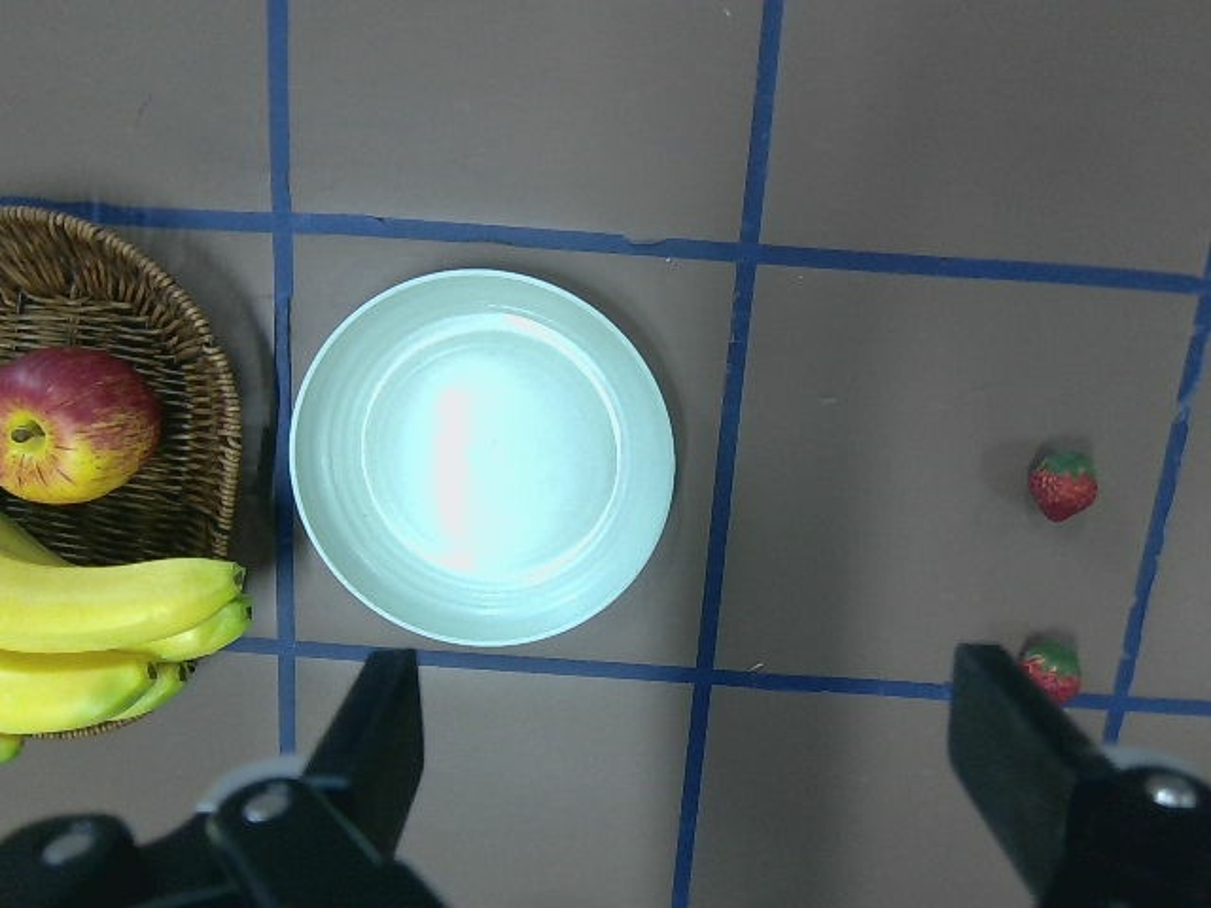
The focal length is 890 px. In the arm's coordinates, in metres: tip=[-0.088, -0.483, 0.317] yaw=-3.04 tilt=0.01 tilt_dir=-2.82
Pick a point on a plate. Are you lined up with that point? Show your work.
Plate: at (481, 434)
Spot straight below the gripper: (652, 408)
Gap right in the image: about -0.090 m
Gap up in the image: about -0.014 m
Image right, in the arm's axes = (cos(yaw), sin(yaw)) = (cos(-3.04), sin(-3.04)) = (-0.995, -0.101)
Image up, in the arm's axes = (-sin(yaw), cos(yaw)) = (0.101, -0.995)
Move = gap right * image right + gap up * image up = -0.090 * (-0.995, -0.101) + (-0.014) * (0.101, -0.995) = (0.088, 0.023) m
New position = tip + move = (-0.088, -0.483) + (0.088, 0.023) = (0.000, -0.460) m
Length of the move = sqrt(0.088^2 + 0.023^2) = 0.091 m
Lined up (within 0.02 m)? 0.091 >= 0.02, so no
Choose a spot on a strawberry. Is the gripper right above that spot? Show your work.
Strawberry: at (1062, 477)
Spot straight below the gripper: (652, 408)
Gap right in the image: about 0.208 m
Gap up in the image: about -0.038 m
Image right, in the arm's axes = (cos(yaw), sin(yaw)) = (cos(-3.04), sin(-3.04)) = (-0.995, -0.101)
Image up, in the arm's axes = (-sin(yaw), cos(yaw)) = (0.101, -0.995)
Move = gap right * image right + gap up * image up = 0.208 * (-0.995, -0.101) + (-0.038) * (0.101, -0.995) = (-0.211, 0.017) m
New position = tip + move = (-0.088, -0.483) + (-0.211, 0.017) = (-0.299, -0.466) m
Length of the move = sqrt((-0.211)^2 + 0.017^2) = 0.212 m
Lined up (within 0.02 m)? 0.212 >= 0.02, so no
